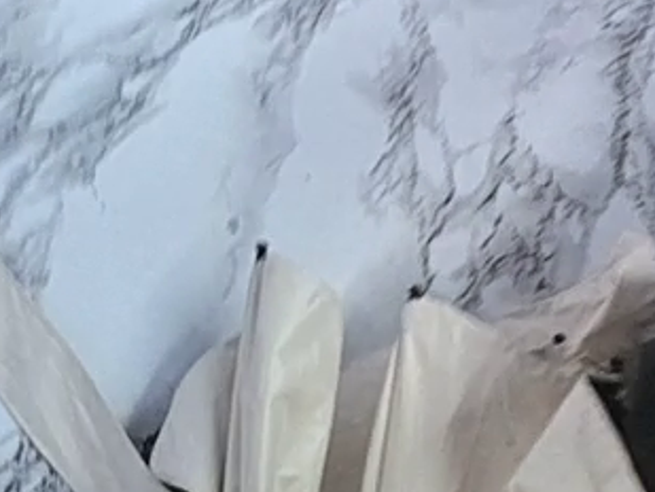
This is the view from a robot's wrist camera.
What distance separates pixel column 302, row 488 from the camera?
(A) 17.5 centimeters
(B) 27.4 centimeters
A
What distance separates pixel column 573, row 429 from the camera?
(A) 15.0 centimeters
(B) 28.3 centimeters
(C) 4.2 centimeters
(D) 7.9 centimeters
A
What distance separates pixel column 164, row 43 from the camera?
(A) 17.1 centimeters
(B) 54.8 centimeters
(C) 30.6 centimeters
C
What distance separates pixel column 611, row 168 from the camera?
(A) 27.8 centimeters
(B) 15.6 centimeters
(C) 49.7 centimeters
A
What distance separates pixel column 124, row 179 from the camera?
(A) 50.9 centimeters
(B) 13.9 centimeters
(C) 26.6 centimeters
C
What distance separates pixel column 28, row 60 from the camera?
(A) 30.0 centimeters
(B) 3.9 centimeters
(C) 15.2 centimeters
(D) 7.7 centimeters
A
